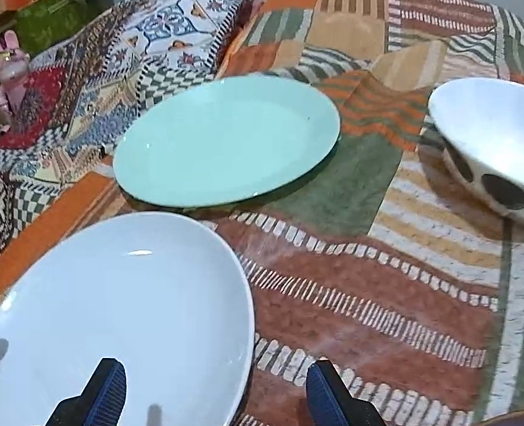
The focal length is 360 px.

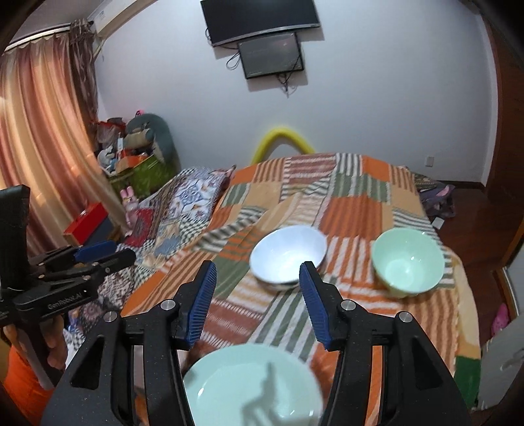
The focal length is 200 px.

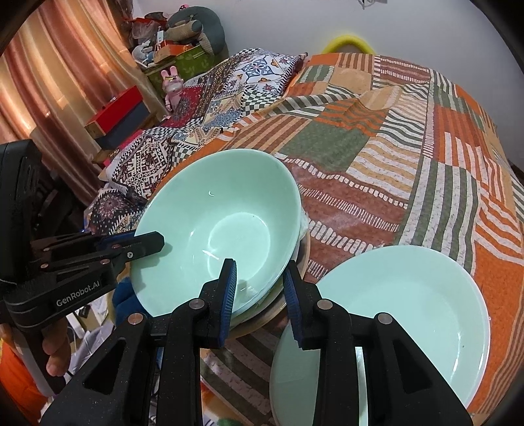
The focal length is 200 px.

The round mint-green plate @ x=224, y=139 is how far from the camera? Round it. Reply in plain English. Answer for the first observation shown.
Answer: About 29 cm from the camera.
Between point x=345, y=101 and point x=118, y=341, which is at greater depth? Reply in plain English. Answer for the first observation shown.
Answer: It's point x=345, y=101.
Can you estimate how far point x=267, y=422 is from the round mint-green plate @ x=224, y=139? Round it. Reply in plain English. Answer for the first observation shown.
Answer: roughly 22 cm
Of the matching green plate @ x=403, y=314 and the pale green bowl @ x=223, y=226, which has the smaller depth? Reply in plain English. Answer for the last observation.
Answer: the matching green plate
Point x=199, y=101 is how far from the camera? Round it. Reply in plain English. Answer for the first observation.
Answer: It's about 33 cm away.
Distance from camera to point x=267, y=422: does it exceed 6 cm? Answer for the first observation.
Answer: Yes.
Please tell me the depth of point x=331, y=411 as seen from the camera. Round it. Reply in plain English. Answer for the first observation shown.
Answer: It's 9 cm away.
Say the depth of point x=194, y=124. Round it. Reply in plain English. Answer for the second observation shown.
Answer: Close to 144 cm.
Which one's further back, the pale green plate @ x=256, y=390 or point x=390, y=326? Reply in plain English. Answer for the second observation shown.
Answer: The pale green plate @ x=256, y=390 is further.
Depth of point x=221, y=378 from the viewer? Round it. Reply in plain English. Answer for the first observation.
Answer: I'd say 14 cm.
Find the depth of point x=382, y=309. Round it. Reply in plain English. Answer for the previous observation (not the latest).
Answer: It's 25 cm away.
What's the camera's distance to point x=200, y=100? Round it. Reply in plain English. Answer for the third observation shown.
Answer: 65 cm.
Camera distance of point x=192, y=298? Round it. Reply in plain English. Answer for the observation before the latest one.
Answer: It's 8 cm away.
